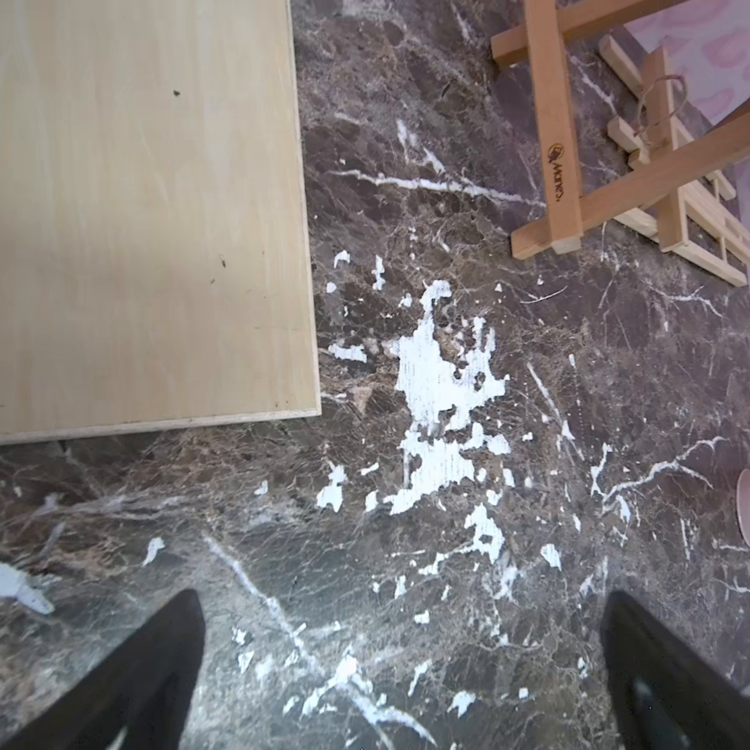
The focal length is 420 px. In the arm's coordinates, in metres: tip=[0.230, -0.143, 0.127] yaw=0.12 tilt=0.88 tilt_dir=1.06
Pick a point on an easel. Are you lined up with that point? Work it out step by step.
Easel: at (554, 149)
Where the gripper would land, going straight down: (246, 539)
Gap right in the image: about 0.170 m
Gap up in the image: about 0.227 m
Image right, in the arm's axes = (cos(yaw), sin(yaw)) = (cos(0.12), sin(0.12)) = (0.993, 0.120)
Image up, in the arm's axes = (-sin(yaw), cos(yaw)) = (-0.120, 0.993)
Move = gap right * image right + gap up * image up = 0.170 * (0.993, 0.120) + 0.227 * (-0.120, 0.993) = (0.142, 0.246) m
Goal = tip + move = (0.230, -0.143) + (0.142, 0.246) = (0.372, 0.103) m
Length of the move = sqrt(0.142^2 + 0.246^2) = 0.284 m
Lined up (within 0.02 m)? 0.284 >= 0.02, so no
